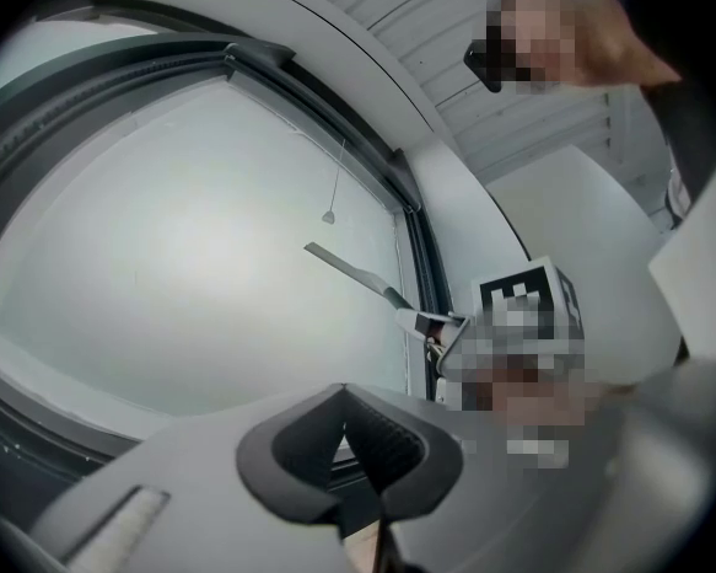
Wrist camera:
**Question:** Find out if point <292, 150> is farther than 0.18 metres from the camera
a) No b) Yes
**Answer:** b) Yes

